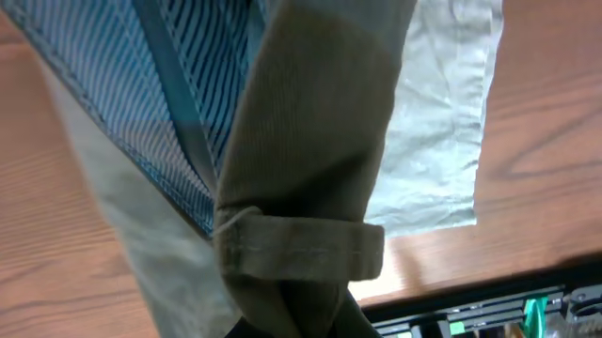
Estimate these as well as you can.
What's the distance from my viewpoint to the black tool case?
About 33.1 centimetres
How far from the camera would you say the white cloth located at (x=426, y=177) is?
About 27.4 centimetres
